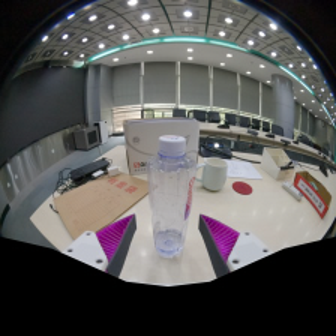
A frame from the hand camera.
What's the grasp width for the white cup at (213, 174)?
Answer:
3.3 inches.
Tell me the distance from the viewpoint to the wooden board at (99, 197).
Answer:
15.5 inches.
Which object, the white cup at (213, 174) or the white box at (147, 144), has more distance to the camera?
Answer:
The white box.
